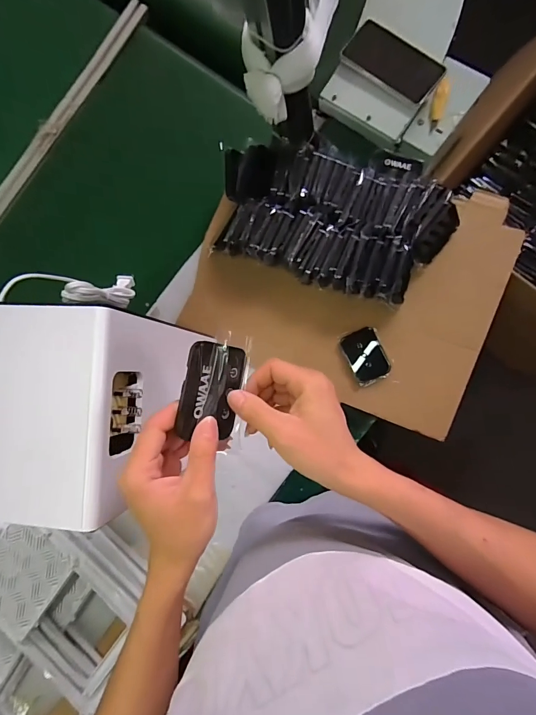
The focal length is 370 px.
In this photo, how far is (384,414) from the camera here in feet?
1.997

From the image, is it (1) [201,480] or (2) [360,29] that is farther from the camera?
(2) [360,29]

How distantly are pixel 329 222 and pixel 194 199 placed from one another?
0.525 m

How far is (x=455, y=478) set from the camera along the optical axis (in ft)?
5.281

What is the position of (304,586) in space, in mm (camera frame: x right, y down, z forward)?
(26, 165, 266)

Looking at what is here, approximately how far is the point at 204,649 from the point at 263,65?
609mm

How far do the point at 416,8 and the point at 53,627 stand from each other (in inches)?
48.92

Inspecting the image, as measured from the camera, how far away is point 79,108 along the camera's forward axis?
77.9 centimetres

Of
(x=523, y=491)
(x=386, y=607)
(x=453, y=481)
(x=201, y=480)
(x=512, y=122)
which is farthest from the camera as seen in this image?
(x=453, y=481)

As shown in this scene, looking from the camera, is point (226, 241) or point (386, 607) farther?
point (226, 241)

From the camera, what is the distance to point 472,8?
1553 mm

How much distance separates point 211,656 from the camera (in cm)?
25.8

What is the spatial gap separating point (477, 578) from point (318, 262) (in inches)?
17.69

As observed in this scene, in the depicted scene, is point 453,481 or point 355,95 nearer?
point 355,95

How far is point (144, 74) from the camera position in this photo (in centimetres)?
80.4

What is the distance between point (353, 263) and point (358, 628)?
1.571 feet

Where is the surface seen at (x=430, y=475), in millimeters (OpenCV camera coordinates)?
(733, 532, 1666)

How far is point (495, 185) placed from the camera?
2.992 ft

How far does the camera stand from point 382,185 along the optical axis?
0.576 metres

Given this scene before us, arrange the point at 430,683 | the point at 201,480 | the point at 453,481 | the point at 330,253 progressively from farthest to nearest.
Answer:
the point at 453,481
the point at 330,253
the point at 201,480
the point at 430,683

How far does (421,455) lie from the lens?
1.676m

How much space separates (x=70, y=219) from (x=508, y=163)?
41.11 inches

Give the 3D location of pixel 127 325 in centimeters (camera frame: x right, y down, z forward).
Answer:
(-13.9, -3.1, 36.6)
